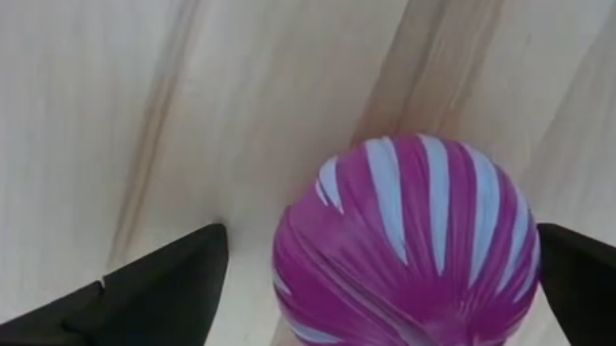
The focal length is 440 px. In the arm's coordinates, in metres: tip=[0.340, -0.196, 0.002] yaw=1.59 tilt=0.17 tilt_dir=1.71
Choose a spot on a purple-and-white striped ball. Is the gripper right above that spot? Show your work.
Purple-and-white striped ball: at (408, 250)
Spot straight below the gripper: (384, 247)
Gap right in the image ≈ -0.003 m
Gap up in the image ≈ 0.014 m
Image right, in the arm's axes = (cos(yaw), sin(yaw)) = (cos(1.59), sin(1.59)) = (-0.019, 1.000)
Image up, in the arm's axes = (-sin(yaw), cos(yaw)) = (-1.000, -0.019)
Move = gap right × image right + gap up × image up = -0.003 × (-0.019, 1.000) + 0.014 × (-1.000, -0.019) = (-0.014, -0.003) m
Goal = tip + move = (0.340, -0.196) + (-0.014, -0.003) = (0.326, -0.199) m
Distance to move = √((-0.014)² + (-0.003)²) = 0.014 m
Lined up (within 0.02 m)? 0.014 < 0.02, so yes
